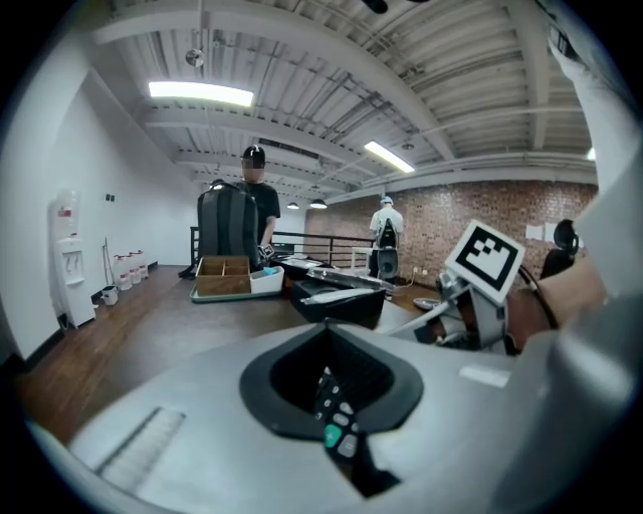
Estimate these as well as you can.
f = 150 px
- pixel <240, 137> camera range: 8.0 ft
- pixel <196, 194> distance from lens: 12.9 ft
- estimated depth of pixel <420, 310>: 6.7 ft
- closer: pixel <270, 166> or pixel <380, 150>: Pixel <380, 150>
